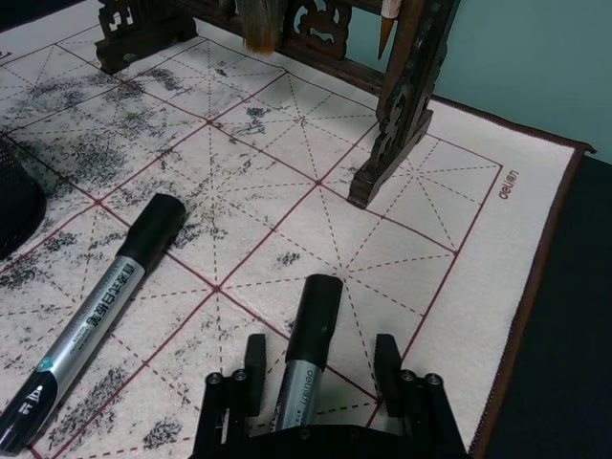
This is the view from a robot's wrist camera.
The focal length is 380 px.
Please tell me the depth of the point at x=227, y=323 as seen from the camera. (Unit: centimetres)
19.0
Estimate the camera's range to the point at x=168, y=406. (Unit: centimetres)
16.5
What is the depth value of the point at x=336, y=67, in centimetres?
24.1
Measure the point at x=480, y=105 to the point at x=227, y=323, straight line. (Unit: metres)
0.268
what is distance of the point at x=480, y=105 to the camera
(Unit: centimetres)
31.1
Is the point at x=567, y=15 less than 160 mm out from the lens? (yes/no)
No.
